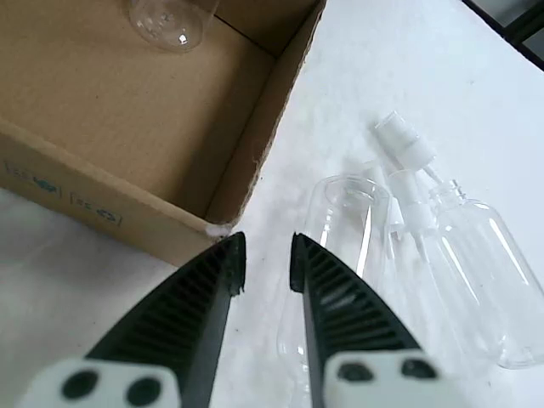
**Question:** How far away from the viewer does the spot at (x=285, y=164) sit?
A. 5.0in B. 9.3in C. 32.2in D. 17.3in
**Answer:** B

**Question:** Need depth of the spot at (x=444, y=203) from the camera.
A. 11.5in B. 21.3in C. 6.2in D. 39.5in
**Answer:** A

**Question:** Depth-wise, which is further back, the spot at (x=282, y=39) or the spot at (x=121, y=244)?
A. the spot at (x=282, y=39) B. the spot at (x=121, y=244)
**Answer:** A

